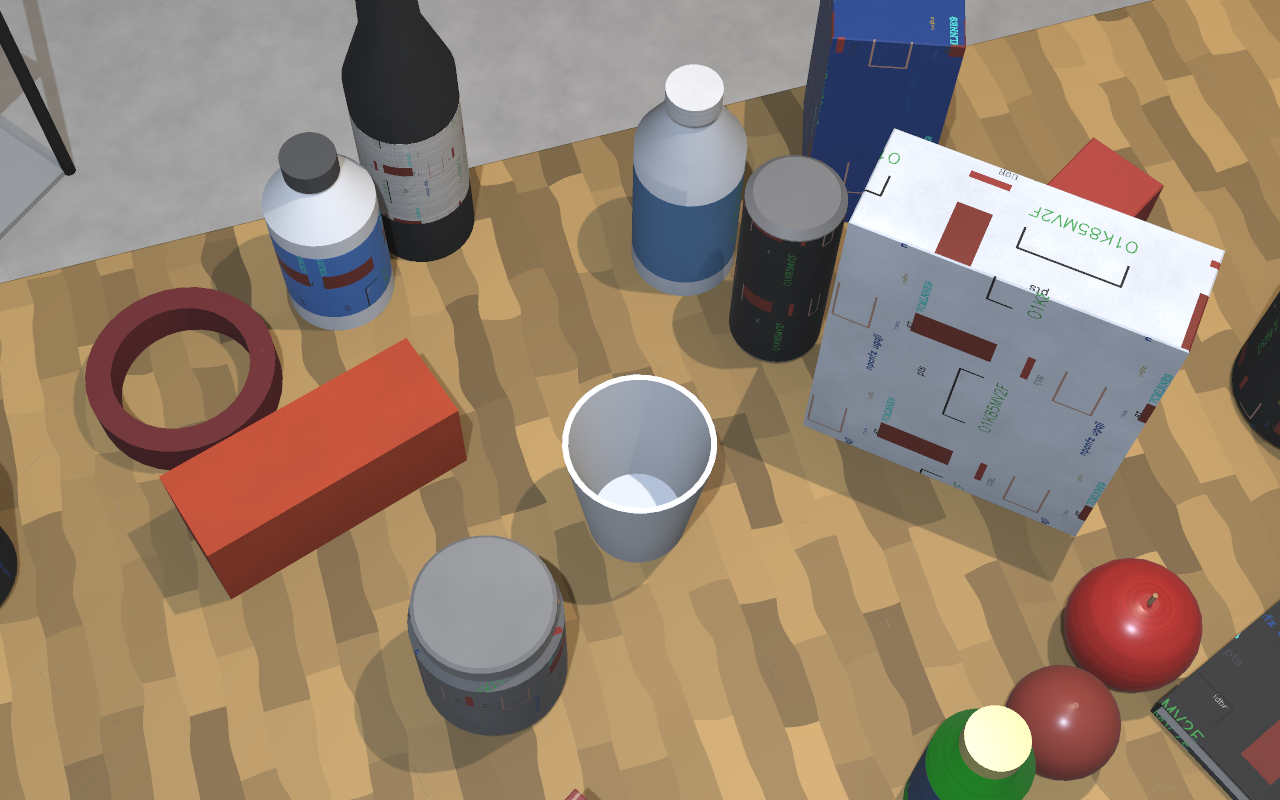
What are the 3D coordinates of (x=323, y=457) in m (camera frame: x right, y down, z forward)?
(-0.163, 0.030, 0.863)

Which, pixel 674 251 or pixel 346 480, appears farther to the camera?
pixel 674 251

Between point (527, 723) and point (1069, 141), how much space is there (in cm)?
49.4

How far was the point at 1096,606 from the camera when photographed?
0.84 metres

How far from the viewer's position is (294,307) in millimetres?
973

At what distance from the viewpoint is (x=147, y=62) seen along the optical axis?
2184mm

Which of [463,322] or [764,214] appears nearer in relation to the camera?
[764,214]

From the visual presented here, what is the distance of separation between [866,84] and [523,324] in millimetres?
238

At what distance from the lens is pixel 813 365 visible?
37.86 inches

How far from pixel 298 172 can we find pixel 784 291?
26.0 cm

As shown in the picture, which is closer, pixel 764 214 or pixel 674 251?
pixel 764 214

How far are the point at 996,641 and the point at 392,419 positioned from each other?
13.30 inches

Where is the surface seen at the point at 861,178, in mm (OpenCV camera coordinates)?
(127, -127, 967)

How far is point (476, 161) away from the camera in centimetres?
211.9

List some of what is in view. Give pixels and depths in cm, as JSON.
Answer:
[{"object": "bottle", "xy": [687, 185], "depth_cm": 88.5}, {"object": "cup", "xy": [638, 463], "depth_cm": 91.5}]

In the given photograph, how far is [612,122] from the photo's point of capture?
2.15m

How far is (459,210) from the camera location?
3.167ft

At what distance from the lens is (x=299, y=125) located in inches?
84.27
